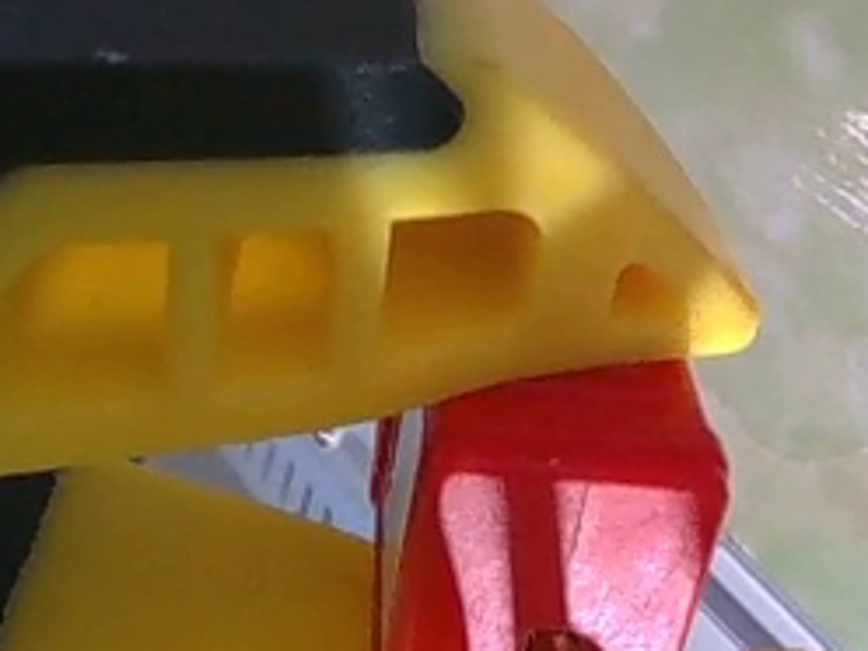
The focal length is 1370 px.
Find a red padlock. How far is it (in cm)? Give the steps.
Location: (547, 502)
Endpoints: (376, 610), (694, 610)
Span in the image = 694 - 376 = 318 px
Actual span ≈ 2.3 cm
Depth = focal length · actual span / span in the image = 1370 · 2.3 / 318 = 9.9 cm
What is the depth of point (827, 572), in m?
0.294
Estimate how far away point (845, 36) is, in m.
0.273
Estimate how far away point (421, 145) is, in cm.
8.2
